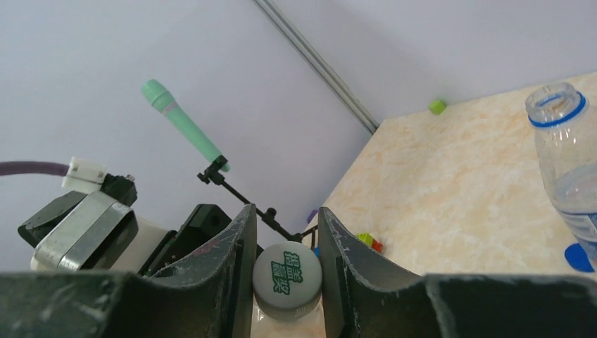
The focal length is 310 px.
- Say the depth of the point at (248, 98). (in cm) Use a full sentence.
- In camera coordinates, the point at (248, 98) has a depth of 82.0cm.
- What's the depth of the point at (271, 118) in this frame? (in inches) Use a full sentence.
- The point at (271, 118) sits 33.3in from the camera.
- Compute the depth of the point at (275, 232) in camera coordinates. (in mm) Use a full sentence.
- The range from the camera to the point at (275, 232) is 842mm.
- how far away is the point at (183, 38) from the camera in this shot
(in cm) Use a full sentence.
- The point at (183, 38) sits 74.9cm from the camera.
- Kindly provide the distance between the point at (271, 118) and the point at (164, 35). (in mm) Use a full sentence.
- The vector from the point at (271, 118) to the point at (164, 35) has a length of 330mm.
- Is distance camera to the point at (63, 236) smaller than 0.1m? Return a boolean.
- false
